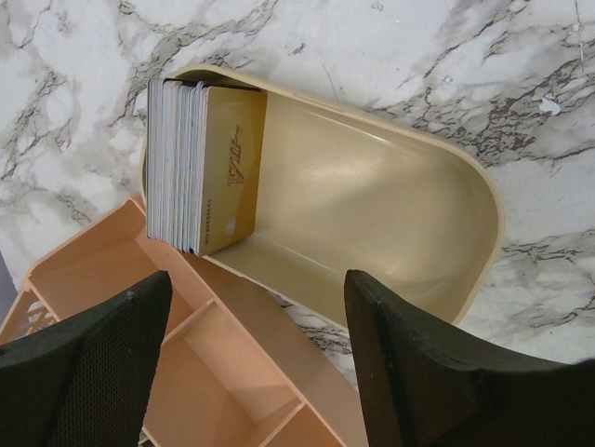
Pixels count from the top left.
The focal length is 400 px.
Camera-to-surface at 497,167 range, in centimetres?
20.1 cm
Camera-to-surface at 396,36 range, in centimetres?
20.5 cm
Camera-to-surface at 199,197 range, in centimetres?
20.2 cm
Camera-to-surface at 466,301 range, in centimetres?
17.8 cm
Camera-to-surface at 223,75 range, in centimetres?
21.1 cm
